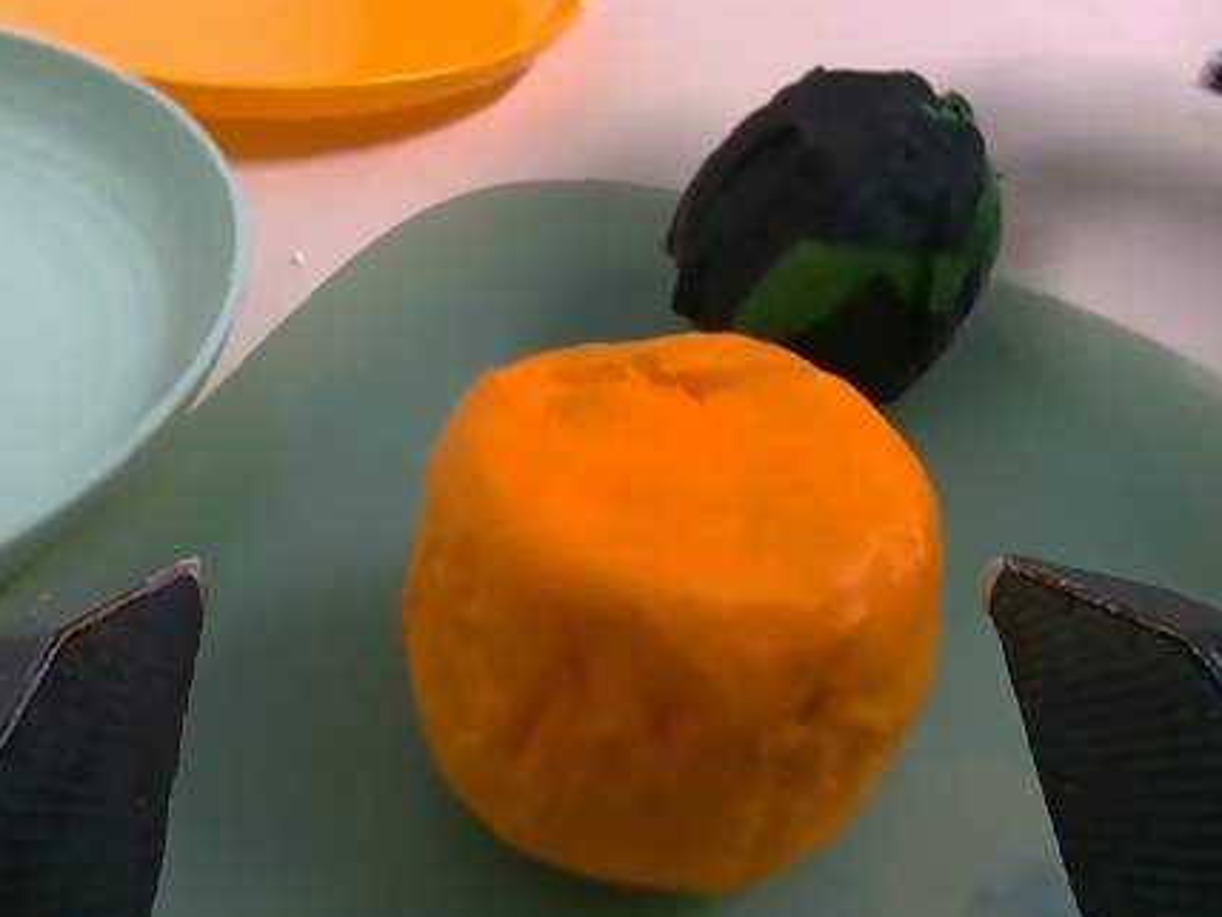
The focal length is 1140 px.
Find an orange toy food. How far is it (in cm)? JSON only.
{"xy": [669, 607], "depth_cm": 11.2}
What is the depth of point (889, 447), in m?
0.134
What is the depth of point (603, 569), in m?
0.114
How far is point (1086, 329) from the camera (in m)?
0.251
